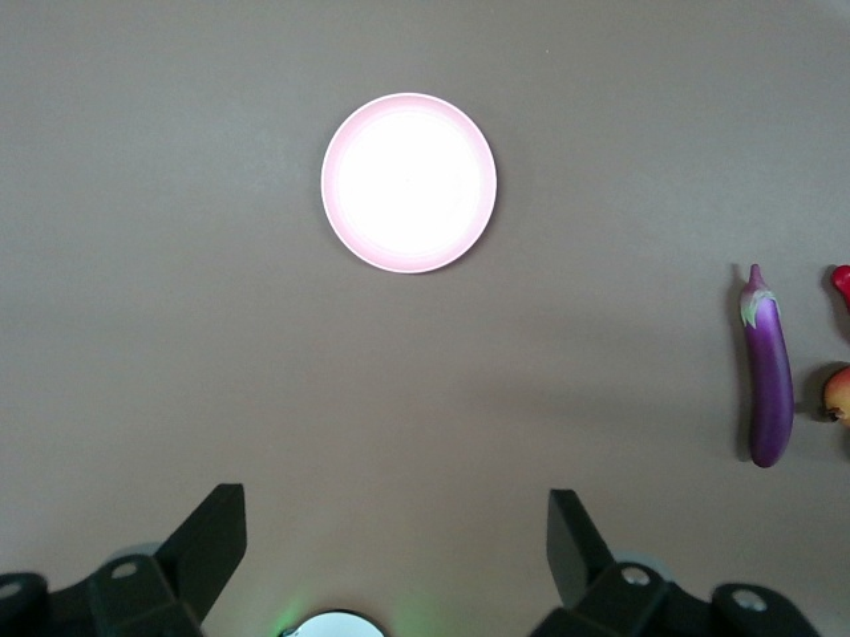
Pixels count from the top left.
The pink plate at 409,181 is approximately twenty centimetres in width.
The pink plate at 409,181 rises two centimetres from the work surface.
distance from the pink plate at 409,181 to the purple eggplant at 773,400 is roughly fifty centimetres
